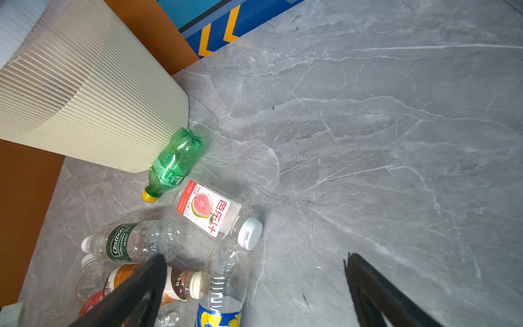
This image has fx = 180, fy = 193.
Query: After a 0.1 meters push forward along its pointing axis, is the end effector still shy of the cream ribbed bin located at (93, 103)? Answer in JSON.
Result: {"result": true}
Query: Left/right offset of the green-labelled bottle located at (177, 158) with respect to the end effector (meters)? Answer in JSON. Count right as positive.
Result: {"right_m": -0.140}
Query: What's the image-vertical offset of the cream ribbed bin located at (93, 103) from the gripper's line in the wrist camera (meters)? Answer in JSON. Use signs: + is up.
Result: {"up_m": 0.034}
